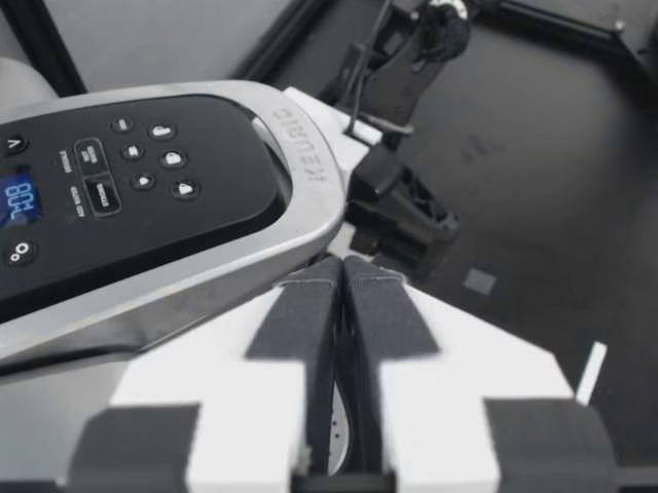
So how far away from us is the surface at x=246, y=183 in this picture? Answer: 25.1 cm
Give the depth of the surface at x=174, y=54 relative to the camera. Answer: 54.9 cm
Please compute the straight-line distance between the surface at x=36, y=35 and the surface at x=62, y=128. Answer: 20.1 cm
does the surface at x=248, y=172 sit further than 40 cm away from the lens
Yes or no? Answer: no
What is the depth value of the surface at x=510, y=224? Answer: 58.3 cm
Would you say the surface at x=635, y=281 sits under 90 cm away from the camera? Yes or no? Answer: yes
